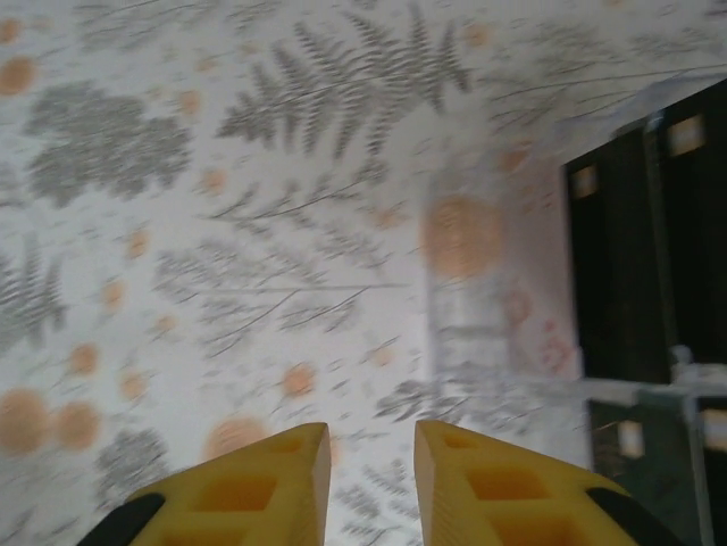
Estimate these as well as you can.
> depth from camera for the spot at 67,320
Approximately 277 mm.
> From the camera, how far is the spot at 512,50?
Approximately 253 mm.
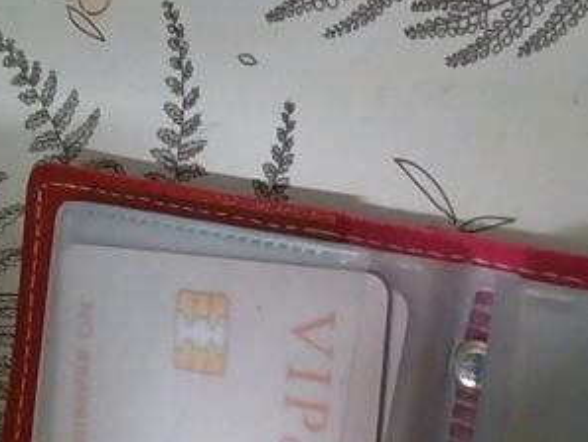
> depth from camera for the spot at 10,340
Approximately 143 mm.
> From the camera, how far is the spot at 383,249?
Approximately 100 mm.
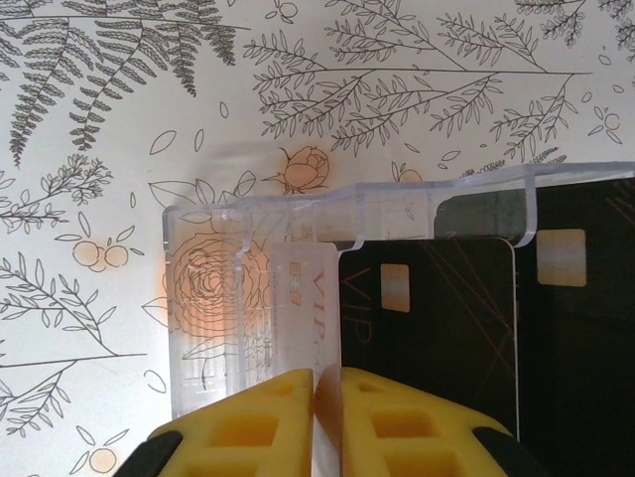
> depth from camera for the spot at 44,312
Approximately 140 mm.
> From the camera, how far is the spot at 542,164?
Approximately 172 mm.
